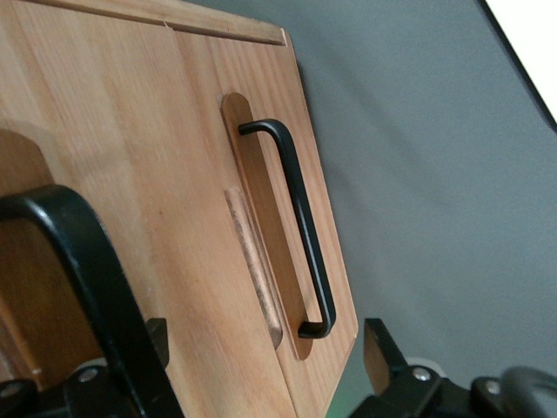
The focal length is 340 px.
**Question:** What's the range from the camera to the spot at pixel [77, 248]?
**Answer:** approx. 8.5 centimetres

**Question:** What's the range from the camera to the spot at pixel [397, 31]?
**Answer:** approx. 28.2 centimetres

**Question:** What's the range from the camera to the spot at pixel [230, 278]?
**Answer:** approx. 19.9 centimetres

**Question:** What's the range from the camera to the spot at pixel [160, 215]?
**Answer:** approx. 15.8 centimetres

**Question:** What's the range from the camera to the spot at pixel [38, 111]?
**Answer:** approx. 11.5 centimetres

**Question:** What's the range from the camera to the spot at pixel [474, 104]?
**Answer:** approx. 27.6 centimetres

